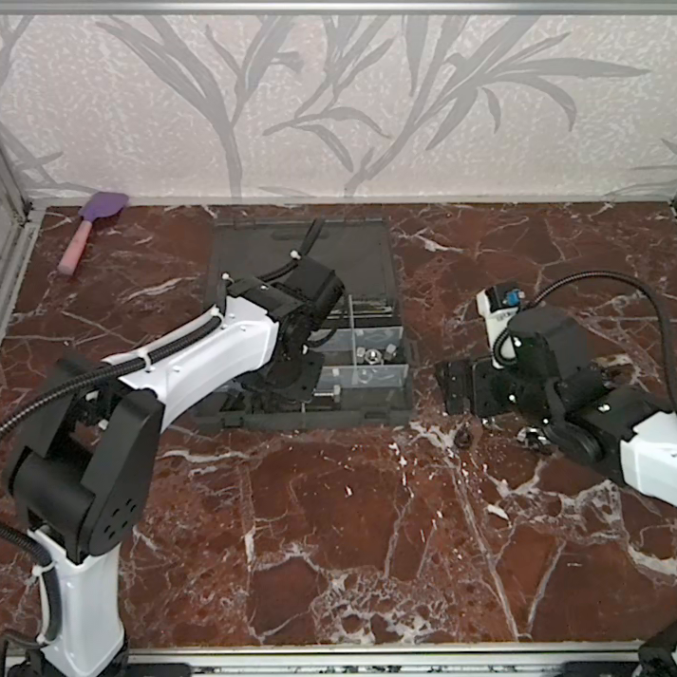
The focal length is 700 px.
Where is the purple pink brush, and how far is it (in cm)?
(104, 202), 125.5 cm
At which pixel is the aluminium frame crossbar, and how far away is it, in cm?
(662, 1), 96.4 cm
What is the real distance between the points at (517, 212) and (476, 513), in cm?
55.4
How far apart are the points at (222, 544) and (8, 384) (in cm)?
40.1
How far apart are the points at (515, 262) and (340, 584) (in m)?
0.593
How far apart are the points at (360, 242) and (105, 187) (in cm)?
47.5
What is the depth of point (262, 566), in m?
0.850
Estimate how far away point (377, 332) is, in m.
1.035
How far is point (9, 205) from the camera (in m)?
1.239
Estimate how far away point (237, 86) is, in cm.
110.0
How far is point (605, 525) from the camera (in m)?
0.882
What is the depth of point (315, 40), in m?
1.043
